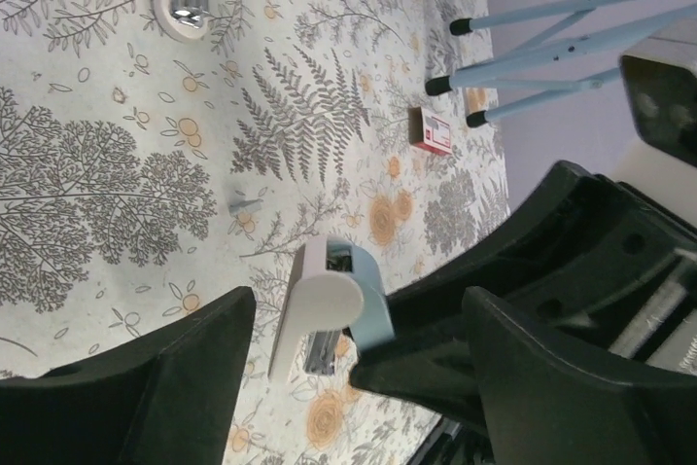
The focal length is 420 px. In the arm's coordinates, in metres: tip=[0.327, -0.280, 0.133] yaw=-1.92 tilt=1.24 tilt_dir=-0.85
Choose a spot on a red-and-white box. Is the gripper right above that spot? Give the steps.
Red-and-white box: pixel (431, 131)
Spot straight below the gripper: (360, 290)
Gap right in the picture ≈ 0.257 m
Gap up in the picture ≈ 0.155 m
Picture right, in the arm's axes = (cos(yaw), sin(yaw)) = (cos(-1.92), sin(-1.92)) = (-0.342, -0.940)
Picture up, in the arm's axes = (-sin(yaw), cos(yaw)) = (0.940, -0.342)
Move = gap right × picture right + gap up × picture up = 0.257 × (-0.342, -0.940) + 0.155 × (0.940, -0.342) = (0.058, -0.295) m
New position = tip + move = (0.327, -0.280) + (0.058, -0.295) = (0.385, -0.575) m
Distance to move = √(0.058² + (-0.295)²) = 0.301 m
Lined up (within 0.02 m)? 0.301 ≥ 0.02, so no
